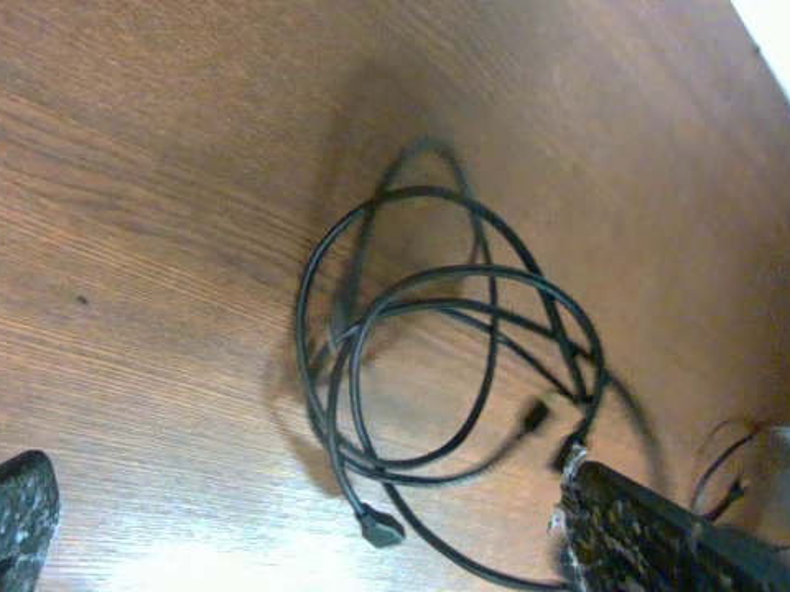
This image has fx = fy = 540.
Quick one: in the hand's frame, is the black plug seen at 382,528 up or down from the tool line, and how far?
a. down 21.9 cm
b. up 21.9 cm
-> a
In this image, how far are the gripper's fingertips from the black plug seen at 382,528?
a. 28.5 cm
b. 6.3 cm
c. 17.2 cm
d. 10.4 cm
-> a
